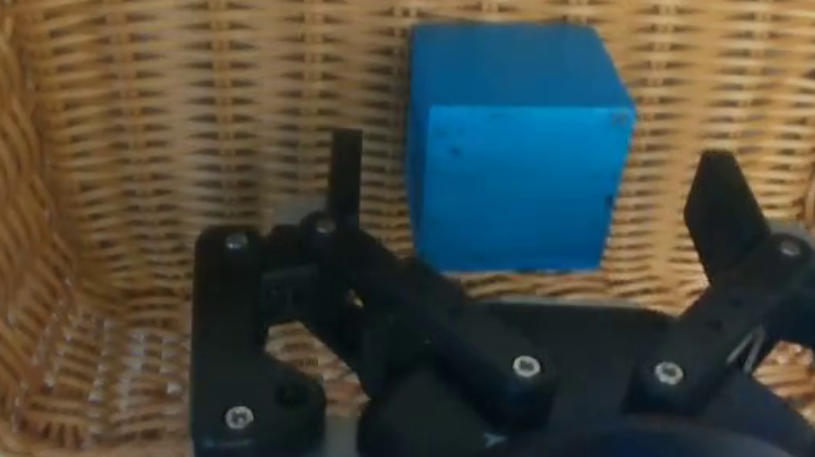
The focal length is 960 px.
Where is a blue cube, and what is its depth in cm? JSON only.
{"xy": [521, 122], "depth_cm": 23.5}
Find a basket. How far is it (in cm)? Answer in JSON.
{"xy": [133, 75], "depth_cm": 27.0}
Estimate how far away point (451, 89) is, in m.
0.238
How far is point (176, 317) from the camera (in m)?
0.318
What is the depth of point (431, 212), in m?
0.249
